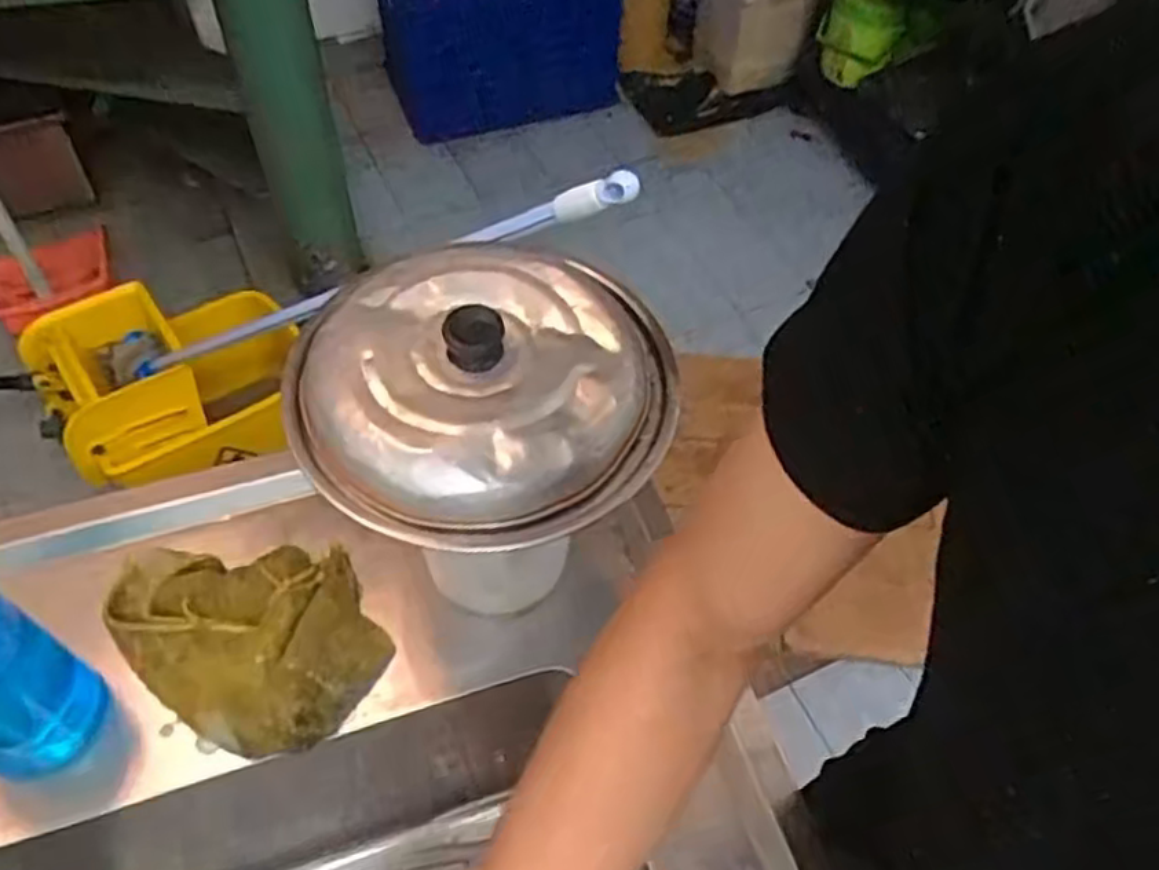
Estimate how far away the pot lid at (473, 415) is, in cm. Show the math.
Edge pixels: (283, 397), (678, 397)
Real size ≈ 24.9 cm
Size in pixels = 678 - 283 = 395 px
Focal length ≈ 900 px
Distance = focal length × real size / size in pixels = 900 × 24.9 / 395 = 56.7 cm
